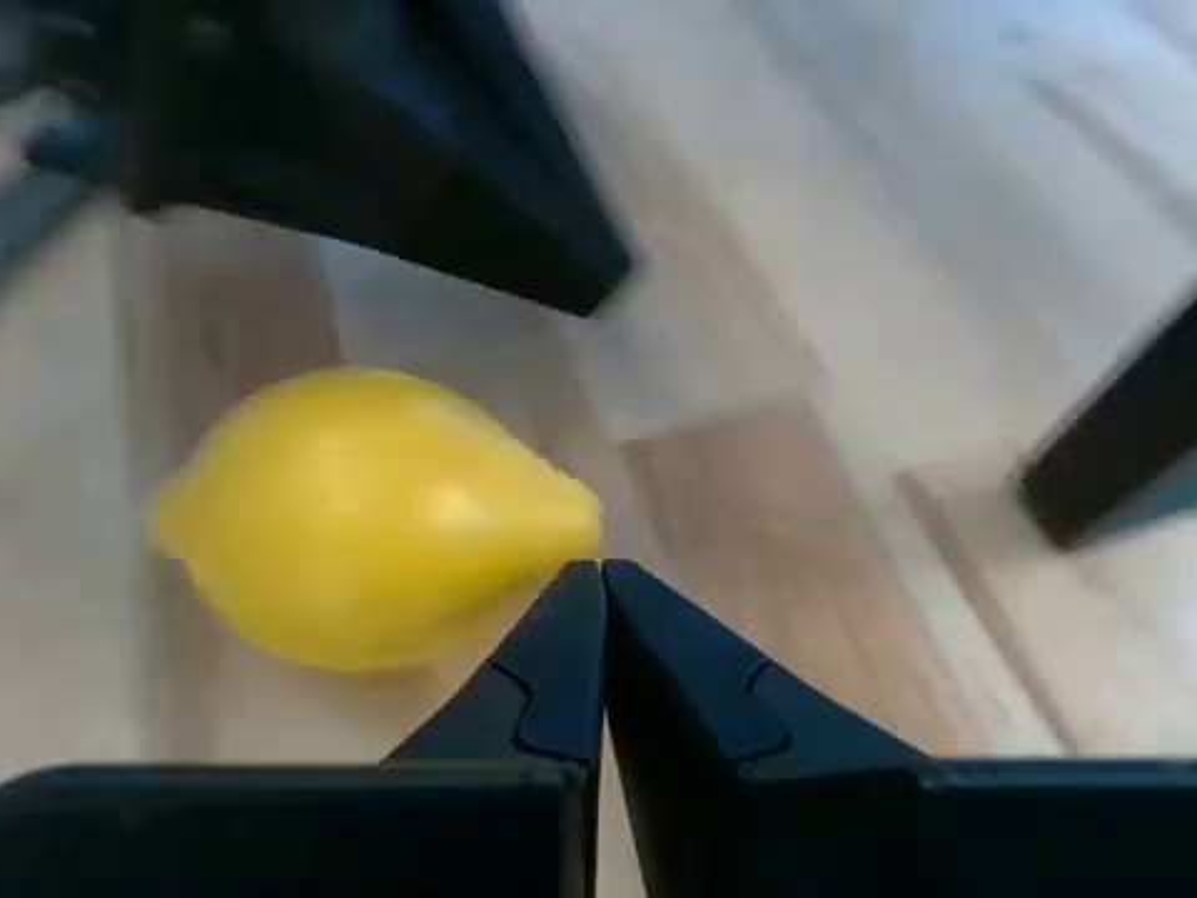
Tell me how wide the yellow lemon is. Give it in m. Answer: 0.046
